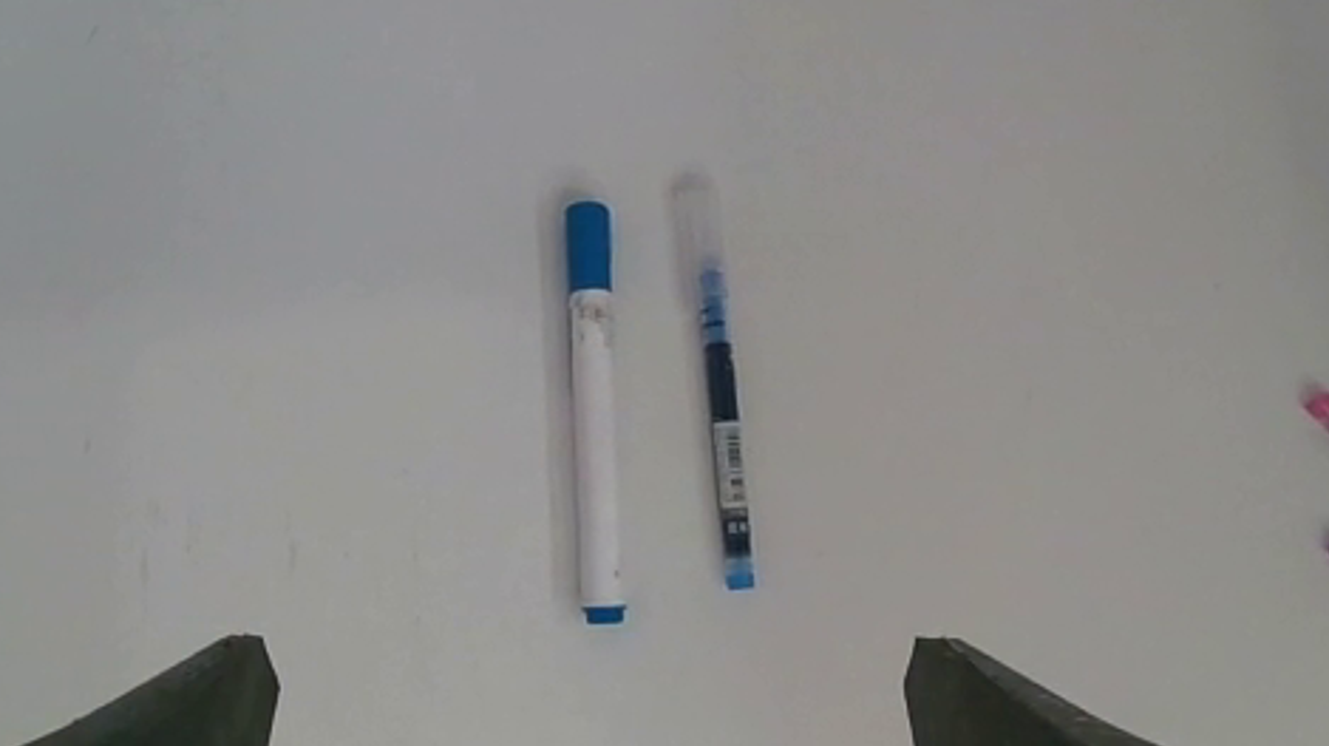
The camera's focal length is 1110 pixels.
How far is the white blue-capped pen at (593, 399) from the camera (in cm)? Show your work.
Real size: about 14.5 cm
Opposite edges: (586, 199), (602, 622)
Size in pixels = sqrt((602 - 586)^2 + (622 - 199)^2) = 423 px
Depth = focal length * real size / size in pixels = 1110 * 14.5 / 423 = 38.0 cm
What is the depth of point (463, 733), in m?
0.37
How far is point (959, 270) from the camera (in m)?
0.40
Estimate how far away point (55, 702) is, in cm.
35.9
